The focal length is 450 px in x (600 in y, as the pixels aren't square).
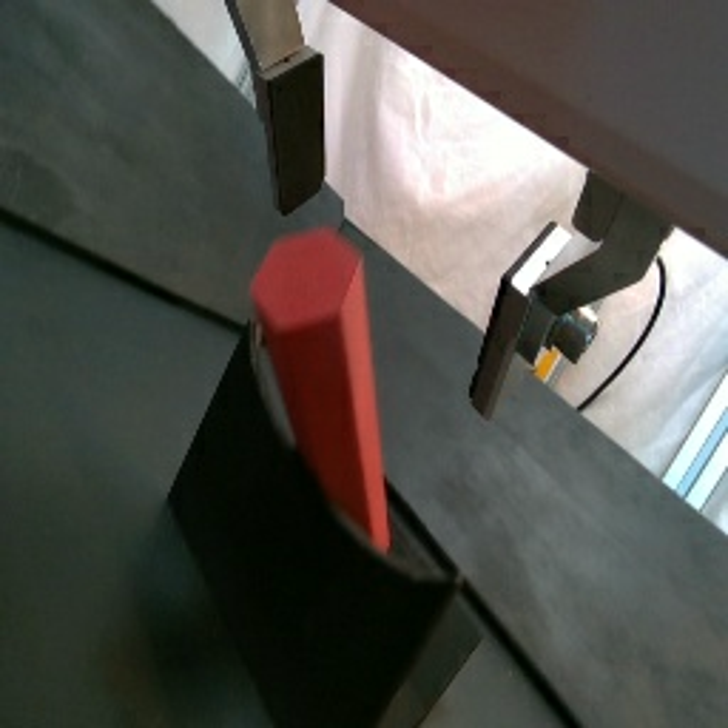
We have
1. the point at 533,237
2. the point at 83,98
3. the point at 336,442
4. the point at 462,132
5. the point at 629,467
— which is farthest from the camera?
the point at 462,132

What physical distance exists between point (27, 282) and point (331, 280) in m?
0.234

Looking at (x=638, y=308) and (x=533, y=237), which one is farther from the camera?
(x=533, y=237)

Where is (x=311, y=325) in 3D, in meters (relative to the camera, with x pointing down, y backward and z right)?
(-0.008, -0.121, -0.012)

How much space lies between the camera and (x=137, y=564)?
16.7 centimetres

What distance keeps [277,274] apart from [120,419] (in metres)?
0.141

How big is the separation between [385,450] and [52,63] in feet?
1.156

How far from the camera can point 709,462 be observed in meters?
0.431

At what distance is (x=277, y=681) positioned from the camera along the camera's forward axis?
0.518 ft

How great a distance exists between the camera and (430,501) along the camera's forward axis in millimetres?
386

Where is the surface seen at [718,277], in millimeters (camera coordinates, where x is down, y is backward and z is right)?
(-75, -489, 402)

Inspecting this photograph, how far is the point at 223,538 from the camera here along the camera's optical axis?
0.602 feet

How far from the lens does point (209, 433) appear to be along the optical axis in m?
0.198

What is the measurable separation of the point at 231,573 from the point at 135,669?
4.6 centimetres

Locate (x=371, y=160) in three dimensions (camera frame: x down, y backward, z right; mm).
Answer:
(-264, -758, 27)

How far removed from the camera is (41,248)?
30.9 cm

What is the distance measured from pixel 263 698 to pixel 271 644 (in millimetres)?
14

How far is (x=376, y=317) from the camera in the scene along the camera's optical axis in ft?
1.724

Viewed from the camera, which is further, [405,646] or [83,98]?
[83,98]

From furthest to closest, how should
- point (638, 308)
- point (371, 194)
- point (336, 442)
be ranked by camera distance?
point (371, 194) > point (638, 308) > point (336, 442)

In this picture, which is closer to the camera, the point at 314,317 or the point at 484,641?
the point at 314,317

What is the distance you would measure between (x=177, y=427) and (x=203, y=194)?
24.2 cm

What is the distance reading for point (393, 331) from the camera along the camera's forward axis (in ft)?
1.677
